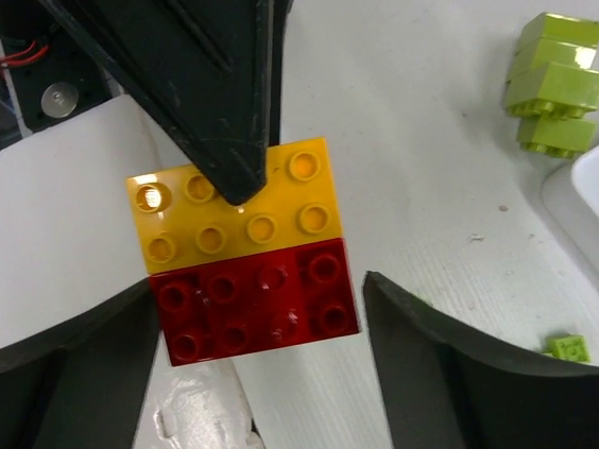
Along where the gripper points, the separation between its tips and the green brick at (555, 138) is 12 cm.
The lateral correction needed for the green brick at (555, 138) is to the right.
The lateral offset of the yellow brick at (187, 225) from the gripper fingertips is 2 cm left.
